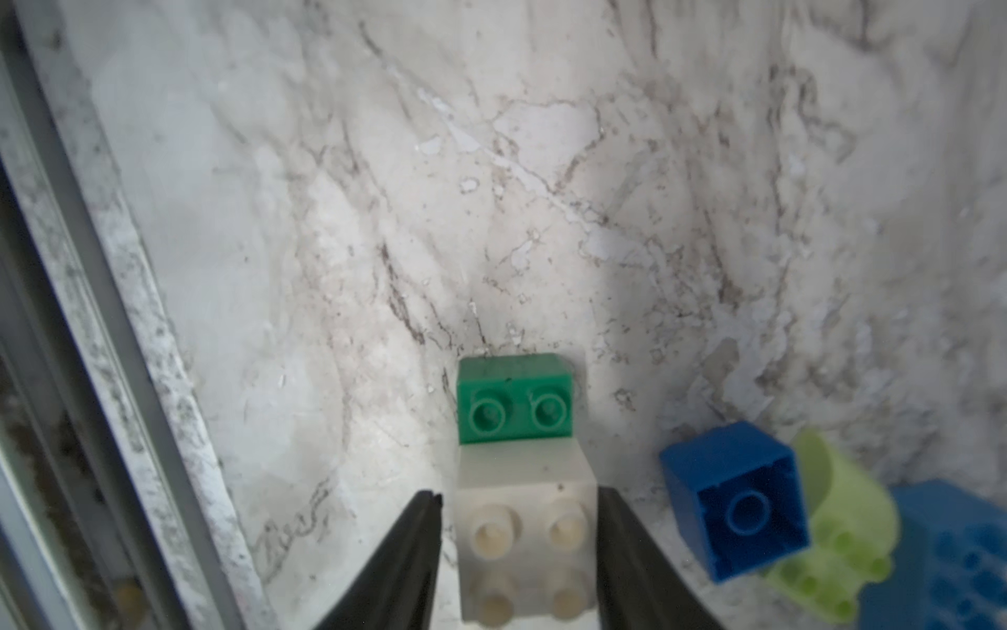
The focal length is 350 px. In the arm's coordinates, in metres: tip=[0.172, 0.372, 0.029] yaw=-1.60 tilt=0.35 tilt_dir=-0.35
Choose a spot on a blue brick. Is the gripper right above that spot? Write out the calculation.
Blue brick: at (732, 482)
Spot straight below the gripper: (508, 514)
Gap right in the image ~ 0.067 m
Gap up in the image ~ 0.003 m
Image right, in the arm's axes = (cos(yaw), sin(yaw)) = (cos(-1.60), sin(-1.60)) = (-0.029, -1.000)
Image up, in the arm's axes = (-sin(yaw), cos(yaw)) = (1.000, -0.029)
Move = gap right * image right + gap up * image up = 0.067 * (-0.029, -1.000) + 0.003 * (1.000, -0.029) = (0.001, -0.067) m
Goal = tip + move = (0.172, 0.372) + (0.001, -0.067) = (0.173, 0.305) m
Distance to move = sqrt(0.001**2 + (-0.067)**2) = 0.067 m
Lined up (within 0.02 m)? 0.067 >= 0.02, so no
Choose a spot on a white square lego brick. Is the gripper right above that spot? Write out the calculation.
White square lego brick: at (526, 500)
Spot straight below the gripper: (508, 514)
Gap right in the image ~ 0.002 m
Gap up in the image ~ 0.014 m
Image right, in the arm's axes = (cos(yaw), sin(yaw)) = (cos(-1.60), sin(-1.60)) = (-0.029, -1.000)
Image up, in the arm's axes = (-sin(yaw), cos(yaw)) = (1.000, -0.029)
Move = gap right * image right + gap up * image up = 0.002 * (-0.029, -1.000) + 0.014 * (1.000, -0.029) = (0.014, -0.002) m
Goal = tip + move = (0.172, 0.372) + (0.014, -0.002) = (0.186, 0.370) m
Distance to move = sqrt(0.014**2 + (-0.002)**2) = 0.014 m
Lined up (within 0.02 m)? 0.014 < 0.02, so yes
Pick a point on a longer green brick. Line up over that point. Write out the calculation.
Longer green brick: at (515, 392)
Spot straight below the gripper: (508, 514)
Gap right in the image ~ 0.002 m
Gap up in the image ~ 0.031 m
Image right, in the arm's axes = (cos(yaw), sin(yaw)) = (cos(-1.60), sin(-1.60)) = (-0.029, -1.000)
Image up, in the arm's axes = (-sin(yaw), cos(yaw)) = (1.000, -0.029)
Move = gap right * image right + gap up * image up = 0.002 * (-0.029, -1.000) + 0.031 * (1.000, -0.029) = (0.031, -0.003) m
Goal = tip + move = (0.172, 0.372) + (0.031, -0.003) = (0.203, 0.369) m
Distance to move = sqrt(0.031**2 + (-0.003)**2) = 0.031 m
Lined up to begin with (within 0.02 m)? 0.031 >= 0.02, so no
